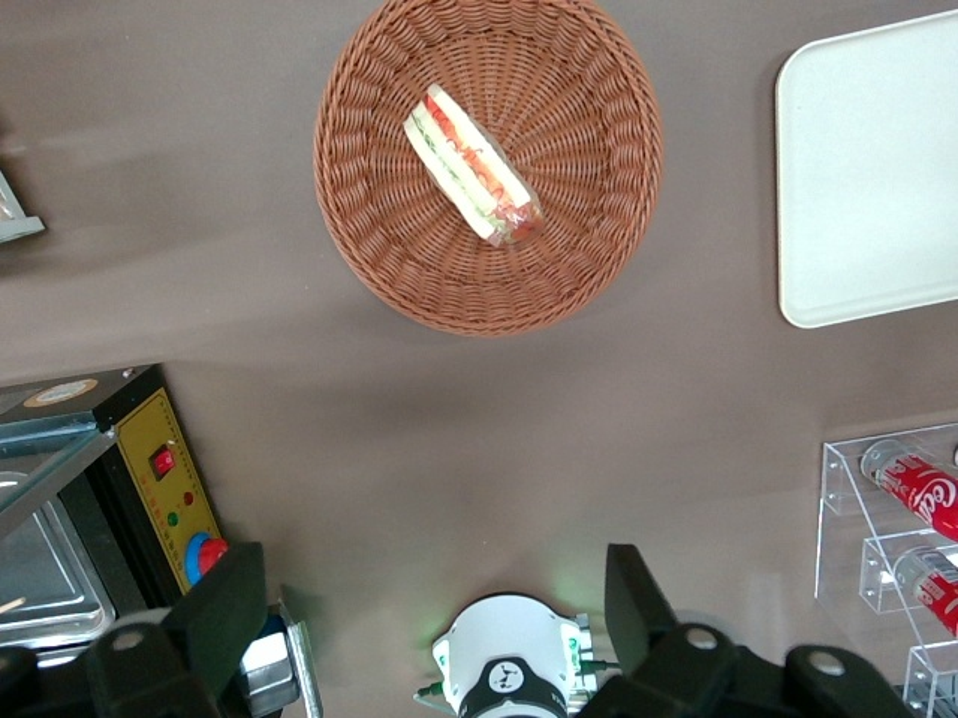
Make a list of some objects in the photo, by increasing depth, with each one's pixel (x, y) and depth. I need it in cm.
- wrapped sandwich: [470, 168], 44.9 cm
- brown wicker basket: [569, 99], 50.7 cm
- black toaster oven: [107, 515], 51.0 cm
- white tray: [867, 121], 53.4 cm
- red soda bottle: [922, 483], 58.1 cm
- clear acrylic rack: [864, 528], 69.9 cm

